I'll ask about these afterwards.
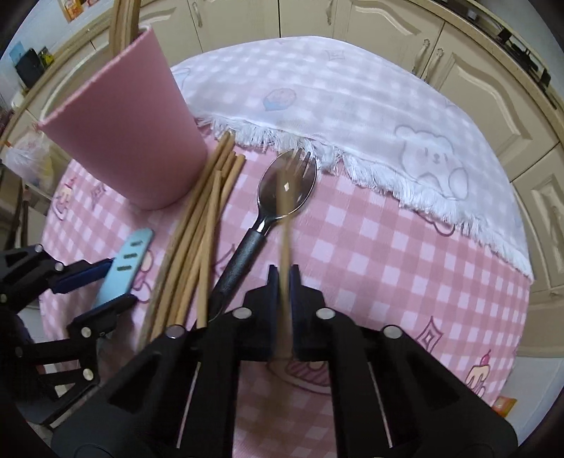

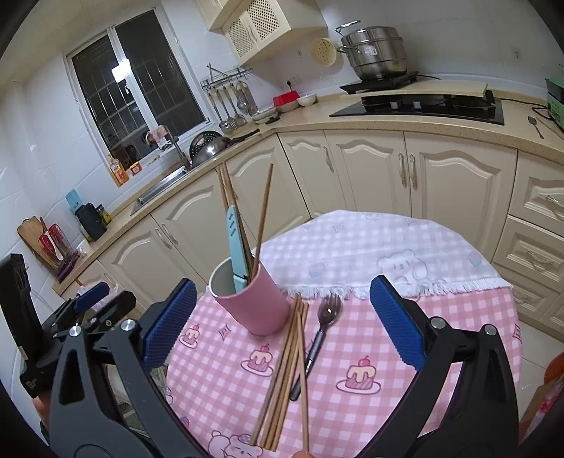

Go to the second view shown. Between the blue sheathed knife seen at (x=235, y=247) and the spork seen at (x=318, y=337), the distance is 17.1 centimeters.
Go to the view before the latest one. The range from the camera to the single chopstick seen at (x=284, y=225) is 13.5 centimeters.
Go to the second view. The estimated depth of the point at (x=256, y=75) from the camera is 157.0 centimeters.
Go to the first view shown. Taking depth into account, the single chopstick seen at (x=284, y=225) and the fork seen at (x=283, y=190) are 2.2 centimeters apart.
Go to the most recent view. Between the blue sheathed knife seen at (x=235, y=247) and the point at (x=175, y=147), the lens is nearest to the blue sheathed knife seen at (x=235, y=247).
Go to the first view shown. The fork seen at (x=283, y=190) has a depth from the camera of 13.7 centimeters.
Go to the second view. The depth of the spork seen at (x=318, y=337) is 26.0 centimeters.
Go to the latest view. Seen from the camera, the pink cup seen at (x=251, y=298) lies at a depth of 25.4 centimeters.
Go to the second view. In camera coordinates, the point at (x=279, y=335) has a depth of 29.1 centimeters.
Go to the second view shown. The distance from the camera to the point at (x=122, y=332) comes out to 5.7 centimeters.
